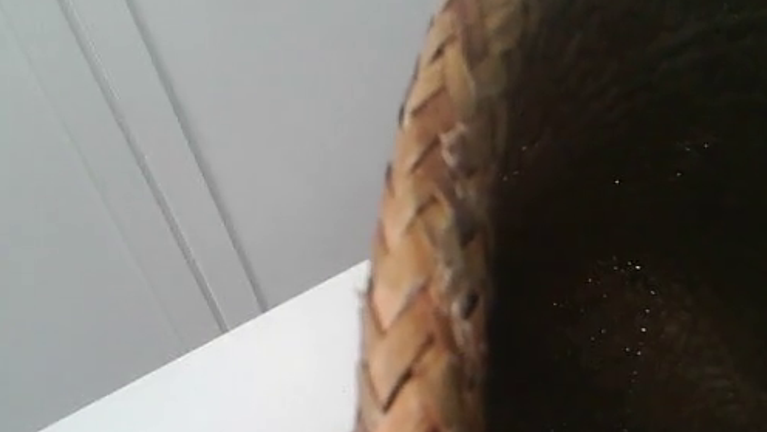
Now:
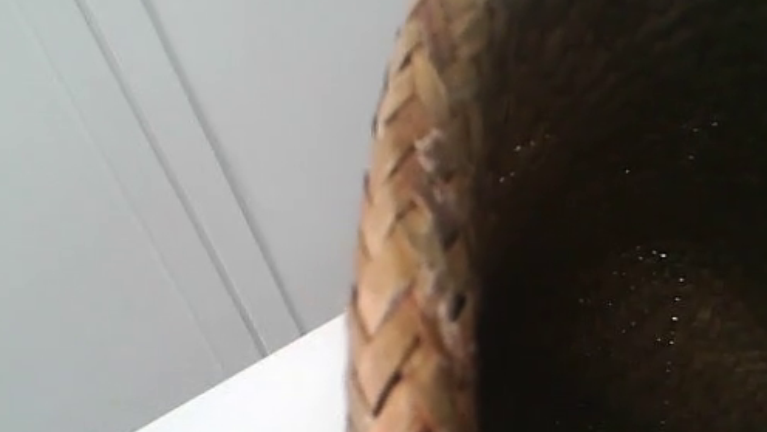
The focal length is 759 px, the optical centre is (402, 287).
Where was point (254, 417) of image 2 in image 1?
[213, 401]
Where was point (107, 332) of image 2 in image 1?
[56, 301]
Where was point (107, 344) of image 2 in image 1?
[56, 314]
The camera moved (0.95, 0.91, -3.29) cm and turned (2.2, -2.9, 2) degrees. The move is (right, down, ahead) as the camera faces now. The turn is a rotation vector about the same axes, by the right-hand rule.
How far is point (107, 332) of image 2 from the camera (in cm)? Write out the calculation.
Match in image 1: (56, 301)
Lens distortion: small
With the camera's turn undone = (56, 301) rotated by (-2.2, 2.9, -2) degrees = (102, 341)
Parallax in y = 341 − 332 = 9 px, too small to triangulate
Depth by eye ≈ 88.0 cm
